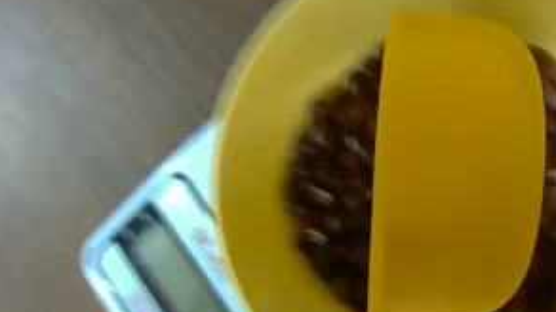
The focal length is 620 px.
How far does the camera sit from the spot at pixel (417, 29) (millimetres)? around 109 millimetres
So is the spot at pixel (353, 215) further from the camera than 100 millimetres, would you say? yes
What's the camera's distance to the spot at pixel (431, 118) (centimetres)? around 10.0 centimetres
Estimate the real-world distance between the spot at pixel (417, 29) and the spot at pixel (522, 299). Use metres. around 0.093 metres
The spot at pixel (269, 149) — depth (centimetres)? around 17.7 centimetres
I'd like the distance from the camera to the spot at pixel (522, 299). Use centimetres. around 16.3 centimetres
